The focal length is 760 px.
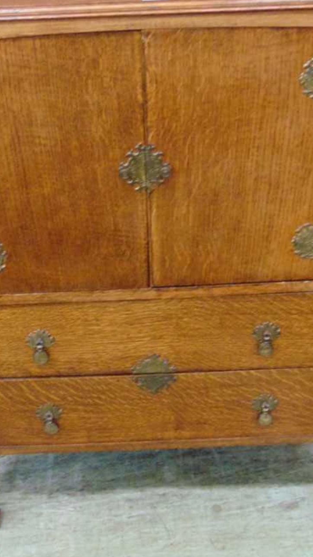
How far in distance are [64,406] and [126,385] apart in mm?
158

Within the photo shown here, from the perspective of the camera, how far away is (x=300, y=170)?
1524 millimetres

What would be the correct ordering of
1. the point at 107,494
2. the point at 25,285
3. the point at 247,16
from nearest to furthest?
1. the point at 247,16
2. the point at 25,285
3. the point at 107,494

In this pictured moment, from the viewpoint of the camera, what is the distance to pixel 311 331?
172cm

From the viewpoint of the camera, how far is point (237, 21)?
4.52ft

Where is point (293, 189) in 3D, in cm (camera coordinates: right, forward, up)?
(28, 154, 18)

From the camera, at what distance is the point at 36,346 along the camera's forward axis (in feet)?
5.60

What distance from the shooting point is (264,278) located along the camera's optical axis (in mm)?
1647

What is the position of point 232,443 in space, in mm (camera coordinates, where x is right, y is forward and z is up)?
(180, 1854, -391)

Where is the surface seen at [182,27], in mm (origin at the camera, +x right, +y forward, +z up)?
(48, 1374, 457)

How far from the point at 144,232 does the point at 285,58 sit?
0.44 metres

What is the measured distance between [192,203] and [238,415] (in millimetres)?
558

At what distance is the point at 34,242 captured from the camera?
1583 millimetres

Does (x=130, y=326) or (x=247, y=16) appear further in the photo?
(x=130, y=326)

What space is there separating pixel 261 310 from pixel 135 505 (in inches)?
25.1

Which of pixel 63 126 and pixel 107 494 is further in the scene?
pixel 107 494

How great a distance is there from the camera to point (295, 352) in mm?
1745

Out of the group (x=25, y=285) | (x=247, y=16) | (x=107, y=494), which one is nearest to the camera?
(x=247, y=16)

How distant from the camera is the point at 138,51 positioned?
139 centimetres

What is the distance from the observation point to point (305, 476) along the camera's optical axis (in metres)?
2.04

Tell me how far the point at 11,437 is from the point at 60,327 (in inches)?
13.0

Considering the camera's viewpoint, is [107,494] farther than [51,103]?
Yes

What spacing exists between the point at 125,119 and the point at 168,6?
0.22 metres
